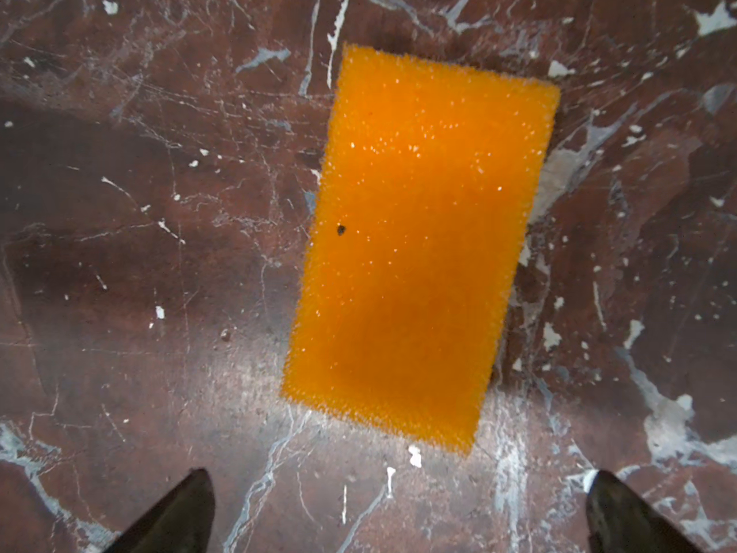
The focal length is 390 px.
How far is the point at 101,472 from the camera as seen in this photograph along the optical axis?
7.25 inches

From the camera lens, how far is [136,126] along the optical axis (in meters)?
0.162

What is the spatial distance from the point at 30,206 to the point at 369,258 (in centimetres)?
15.4

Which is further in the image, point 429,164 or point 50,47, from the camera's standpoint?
point 50,47

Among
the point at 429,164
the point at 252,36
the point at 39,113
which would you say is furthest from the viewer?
the point at 39,113

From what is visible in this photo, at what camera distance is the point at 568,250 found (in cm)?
13.4

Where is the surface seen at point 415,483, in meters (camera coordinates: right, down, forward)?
(0.019, 0.076, 0.155)

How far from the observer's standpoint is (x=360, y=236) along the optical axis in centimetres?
12.5

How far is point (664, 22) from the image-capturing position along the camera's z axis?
11.9cm

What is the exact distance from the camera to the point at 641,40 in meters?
0.121

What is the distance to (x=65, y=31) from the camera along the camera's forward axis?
0.163 meters

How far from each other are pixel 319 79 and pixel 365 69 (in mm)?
32

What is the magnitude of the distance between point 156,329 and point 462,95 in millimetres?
147

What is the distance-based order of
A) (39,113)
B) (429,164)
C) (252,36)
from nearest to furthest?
(429,164) → (252,36) → (39,113)

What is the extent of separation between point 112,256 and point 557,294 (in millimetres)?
179

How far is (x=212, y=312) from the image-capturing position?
0.540 feet

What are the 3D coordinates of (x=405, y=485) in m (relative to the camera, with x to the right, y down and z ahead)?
(0.016, 0.077, 0.156)

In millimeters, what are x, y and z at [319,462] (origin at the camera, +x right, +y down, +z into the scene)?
(-19, 70, 162)

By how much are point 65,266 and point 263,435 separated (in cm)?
10.8

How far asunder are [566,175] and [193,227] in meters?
0.144

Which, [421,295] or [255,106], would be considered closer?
[421,295]

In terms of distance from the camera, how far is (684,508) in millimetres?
135

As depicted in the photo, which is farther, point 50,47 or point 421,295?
point 50,47
